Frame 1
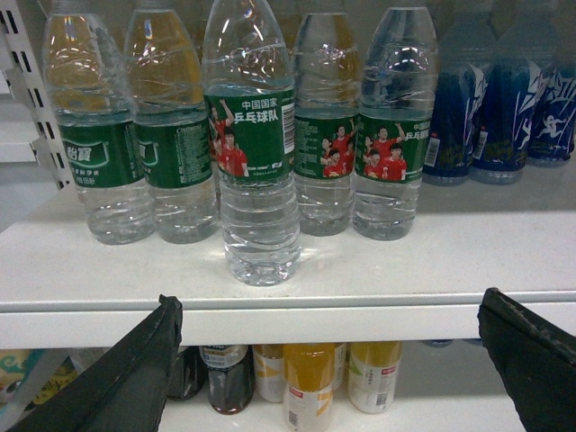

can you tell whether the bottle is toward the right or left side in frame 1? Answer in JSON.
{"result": "left"}

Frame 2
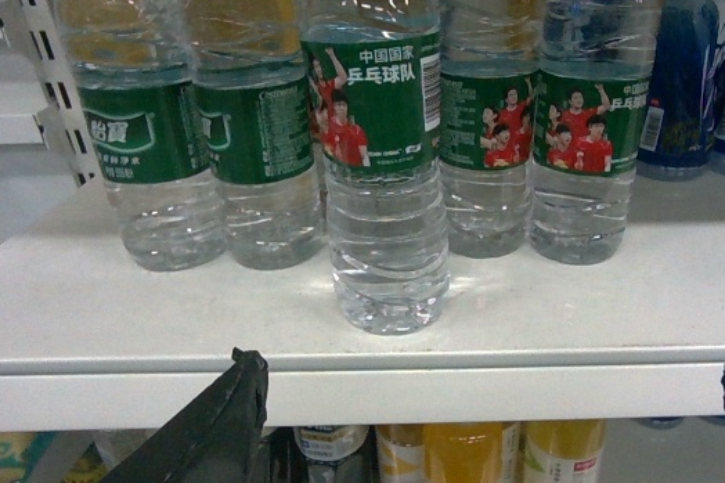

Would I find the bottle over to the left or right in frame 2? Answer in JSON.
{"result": "left"}

